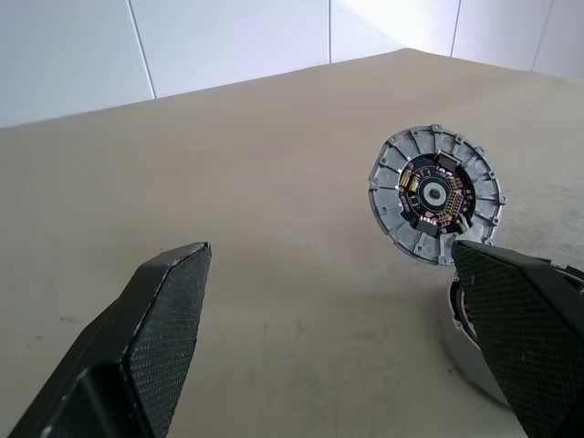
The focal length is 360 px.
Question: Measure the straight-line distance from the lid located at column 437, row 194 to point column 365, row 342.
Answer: Approximately 0.093 m

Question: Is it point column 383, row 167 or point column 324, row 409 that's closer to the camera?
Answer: Point column 324, row 409

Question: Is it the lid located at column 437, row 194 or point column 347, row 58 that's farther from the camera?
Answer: Point column 347, row 58

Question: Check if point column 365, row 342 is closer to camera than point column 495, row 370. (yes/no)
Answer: No

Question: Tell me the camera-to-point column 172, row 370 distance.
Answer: Approximately 0.074 m

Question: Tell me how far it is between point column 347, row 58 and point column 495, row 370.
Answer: Approximately 0.842 m

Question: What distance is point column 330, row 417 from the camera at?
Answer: Approximately 0.171 m

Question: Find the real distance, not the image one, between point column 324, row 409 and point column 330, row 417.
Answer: Approximately 0.005 m

